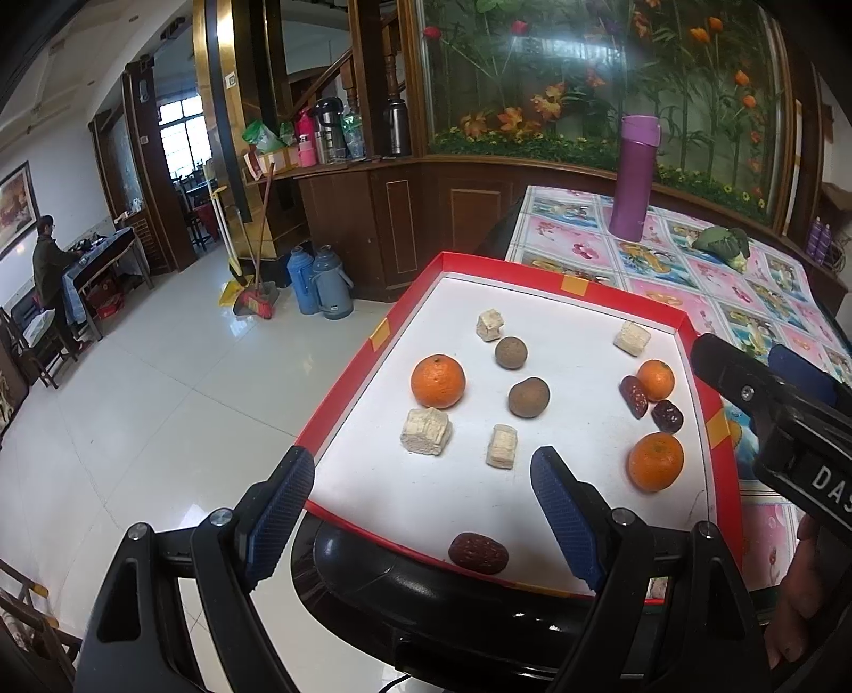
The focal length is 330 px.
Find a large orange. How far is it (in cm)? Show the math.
Pixel: (439, 376)
Edge pixels: (410, 381), (465, 381)
Span in the image = 465 − 410 = 55 px
Real span ≈ 3.3 cm
Depth = focal length × real span ÷ span in the image = 330 × 3.3 ÷ 55 = 19.8 cm
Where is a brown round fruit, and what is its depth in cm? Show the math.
Pixel: (531, 395)
Edge pixels: (529, 378), (529, 417)
Span in the image = 417 − 378 = 39 px
Real span ≈ 2.4 cm
Depth = focal length × real span ÷ span in the image = 330 × 2.4 ÷ 39 = 20.3 cm
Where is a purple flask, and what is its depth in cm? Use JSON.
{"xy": [640, 131], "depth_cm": 32.3}
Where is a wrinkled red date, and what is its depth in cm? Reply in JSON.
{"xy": [631, 388], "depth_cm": 19.9}
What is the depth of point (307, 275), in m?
1.574
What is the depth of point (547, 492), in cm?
9.4
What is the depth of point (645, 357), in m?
0.241
